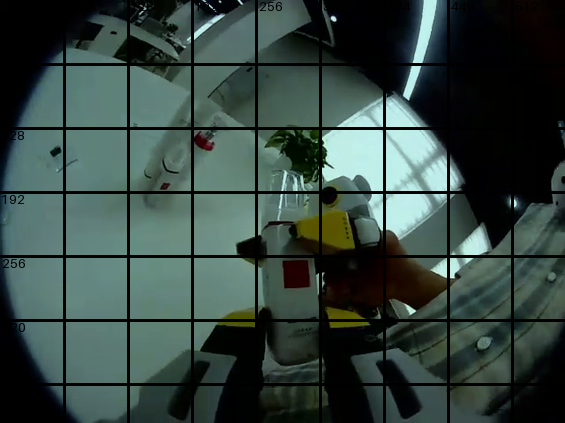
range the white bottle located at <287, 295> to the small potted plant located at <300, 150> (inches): 37.8
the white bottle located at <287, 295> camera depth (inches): 3.8
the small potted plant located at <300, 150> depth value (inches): 37.5
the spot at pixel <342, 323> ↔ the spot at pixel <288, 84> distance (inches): 124.2
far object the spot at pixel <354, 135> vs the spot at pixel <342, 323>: spot at pixel <354, 135>
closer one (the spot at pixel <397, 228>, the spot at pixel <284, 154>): spot at pixel <284, 154>
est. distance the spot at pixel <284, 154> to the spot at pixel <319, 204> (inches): 34.9
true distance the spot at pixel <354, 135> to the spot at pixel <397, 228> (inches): 53.6
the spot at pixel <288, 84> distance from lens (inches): 91.3
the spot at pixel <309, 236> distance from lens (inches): 3.7
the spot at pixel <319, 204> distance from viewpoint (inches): 8.6
